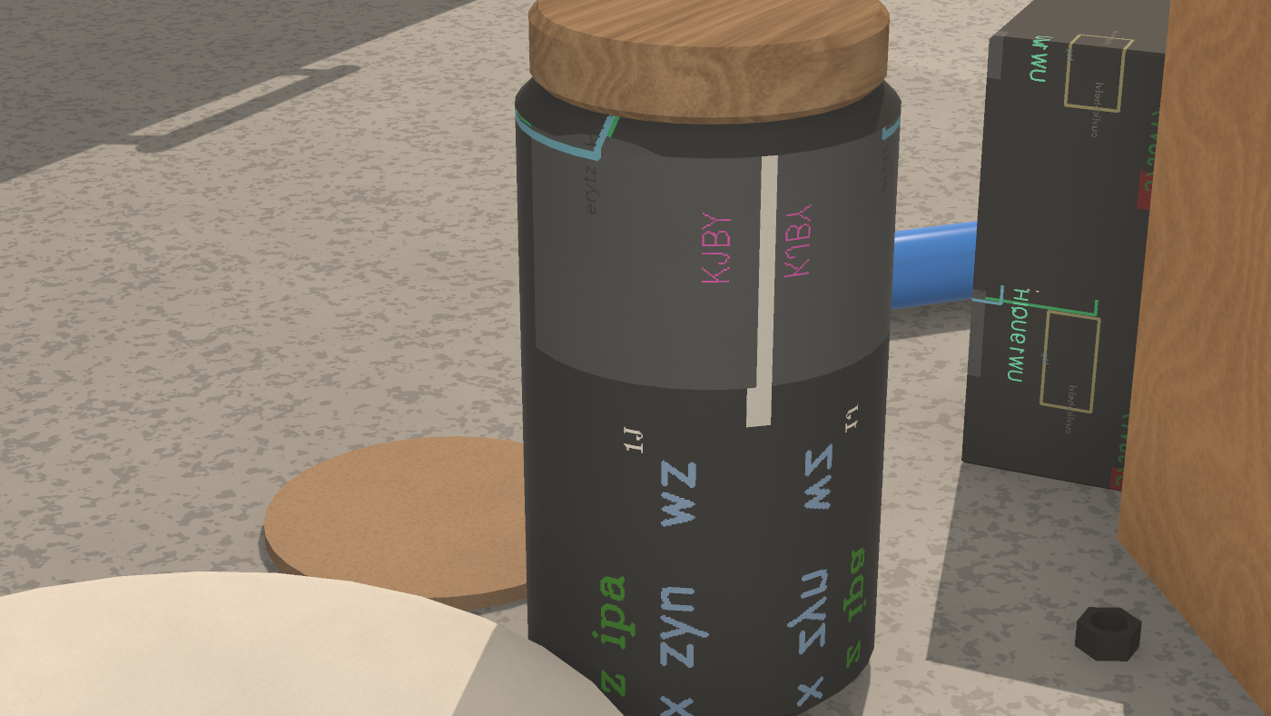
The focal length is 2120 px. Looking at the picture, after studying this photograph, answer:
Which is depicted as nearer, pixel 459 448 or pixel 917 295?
pixel 459 448

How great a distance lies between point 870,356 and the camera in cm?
43.3

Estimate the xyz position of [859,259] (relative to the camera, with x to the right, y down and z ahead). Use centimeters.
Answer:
(4.4, -2.0, 42.0)

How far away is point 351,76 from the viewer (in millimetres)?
930

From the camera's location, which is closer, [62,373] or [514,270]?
[62,373]

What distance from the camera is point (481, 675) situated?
17.77 inches

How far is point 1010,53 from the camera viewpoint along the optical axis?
1.733ft

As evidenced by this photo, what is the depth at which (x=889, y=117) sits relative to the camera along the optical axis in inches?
16.51

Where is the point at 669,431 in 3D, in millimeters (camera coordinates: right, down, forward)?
(7, 15, 421)

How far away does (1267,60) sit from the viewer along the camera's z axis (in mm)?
438

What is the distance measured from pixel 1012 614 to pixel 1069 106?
0.127 m

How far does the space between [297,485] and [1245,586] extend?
9.46 inches

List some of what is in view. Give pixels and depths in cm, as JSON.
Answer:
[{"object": "nut", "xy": [1108, 633], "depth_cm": 48.0}, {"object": "jar", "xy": [705, 344], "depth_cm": 41.3}]

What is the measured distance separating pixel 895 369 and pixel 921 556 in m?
0.117

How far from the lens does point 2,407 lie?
0.610 m

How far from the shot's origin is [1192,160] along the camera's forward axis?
0.476 m

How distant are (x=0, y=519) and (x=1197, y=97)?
0.314 m

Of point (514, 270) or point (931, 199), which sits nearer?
point (514, 270)
